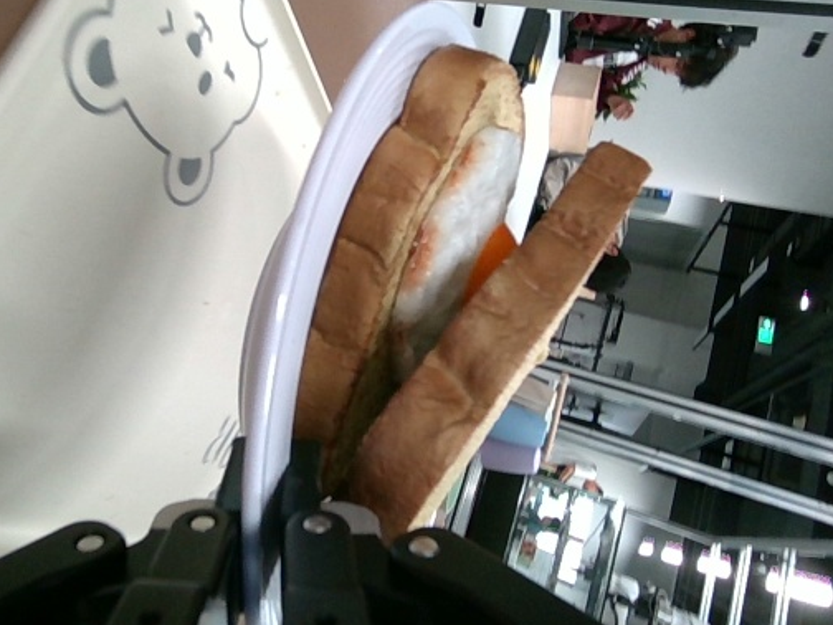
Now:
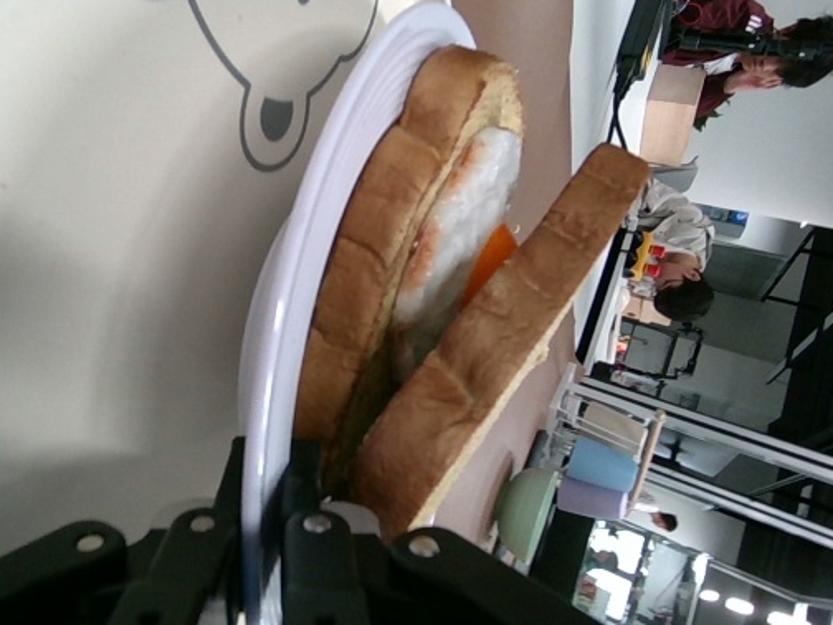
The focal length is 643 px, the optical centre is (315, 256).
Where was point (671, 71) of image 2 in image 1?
[571, 69]
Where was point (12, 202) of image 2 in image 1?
[31, 241]
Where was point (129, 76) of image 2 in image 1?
[93, 161]
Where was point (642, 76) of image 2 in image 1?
[533, 80]
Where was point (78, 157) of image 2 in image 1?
[66, 212]
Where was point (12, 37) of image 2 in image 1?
[30, 152]
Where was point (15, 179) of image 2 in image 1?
[32, 228]
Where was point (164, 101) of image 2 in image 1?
[115, 172]
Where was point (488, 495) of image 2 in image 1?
hidden
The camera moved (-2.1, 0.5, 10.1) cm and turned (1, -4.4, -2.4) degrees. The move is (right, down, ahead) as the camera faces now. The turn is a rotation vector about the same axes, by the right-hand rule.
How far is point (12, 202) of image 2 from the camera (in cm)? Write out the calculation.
Match in image 1: (31, 241)
Lens distortion: small
Corrected for the turn = (31, 241) rotated by (-1, 4.4, 2.4) degrees = (89, 242)
Parallax in x = 89 - 12 = 77 px
Pixels from centre = 89 - 315 = -226 px
Depth = (focal length · move right - pixels from centre · move ahead) / parallax = (643 · (-2.1) - (-226) · 10.1) / 77 = (-1350.3 - (-2282.6)) / 77 = 932.3 / 77 = 12.1 cm
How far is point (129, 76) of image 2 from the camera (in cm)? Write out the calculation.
Match in image 1: (93, 161)
Lens distortion: small
Corrected for the turn = (93, 161) rotated by (-1, 4.4, 2.4) degrees = (151, 167)
Parallax in y = 167 - 76 = 91 px
Pixels from centre = 167 - 256 = -89 px
Depth = (focal length · move down - pixels from centre · move ahead) / parallax = (643 · 0.5 - (-89) · 10.1) / 91 = (321.5 - (-898.9)) / 91 = 1220.4 / 91 = 13.4 cm
